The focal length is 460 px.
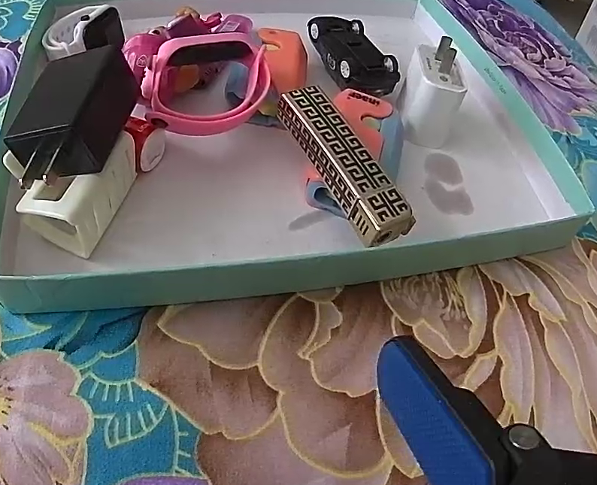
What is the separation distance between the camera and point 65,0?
0.255m

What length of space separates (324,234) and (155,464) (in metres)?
0.120

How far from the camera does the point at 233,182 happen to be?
21.5cm

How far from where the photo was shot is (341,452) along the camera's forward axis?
0.518ft

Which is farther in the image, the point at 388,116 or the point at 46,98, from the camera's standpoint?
the point at 388,116

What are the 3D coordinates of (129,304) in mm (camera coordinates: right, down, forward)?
(-64, 25, 168)

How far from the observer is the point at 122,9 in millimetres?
276

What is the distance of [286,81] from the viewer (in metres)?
0.231

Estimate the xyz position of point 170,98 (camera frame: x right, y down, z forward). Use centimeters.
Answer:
(-6.6, -7.6, 22.7)

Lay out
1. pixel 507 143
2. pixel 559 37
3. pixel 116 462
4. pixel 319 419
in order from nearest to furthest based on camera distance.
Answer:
pixel 116 462
pixel 319 419
pixel 507 143
pixel 559 37

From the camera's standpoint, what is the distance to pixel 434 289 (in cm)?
20.4

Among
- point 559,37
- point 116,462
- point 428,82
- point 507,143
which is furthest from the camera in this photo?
point 559,37

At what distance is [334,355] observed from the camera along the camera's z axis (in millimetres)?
178

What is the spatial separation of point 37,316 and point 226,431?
8.8cm

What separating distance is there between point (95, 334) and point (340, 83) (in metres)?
0.192

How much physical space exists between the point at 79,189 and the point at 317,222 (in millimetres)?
105

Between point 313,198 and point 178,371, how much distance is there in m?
0.098

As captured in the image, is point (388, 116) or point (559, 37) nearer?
point (388, 116)

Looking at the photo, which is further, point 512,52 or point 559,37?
point 559,37

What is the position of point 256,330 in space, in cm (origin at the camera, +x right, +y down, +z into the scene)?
(-1.6, 3.4, 17.8)

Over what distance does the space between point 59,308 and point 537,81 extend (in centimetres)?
37.3

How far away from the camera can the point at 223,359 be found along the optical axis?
169 millimetres

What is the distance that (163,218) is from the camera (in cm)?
19.7
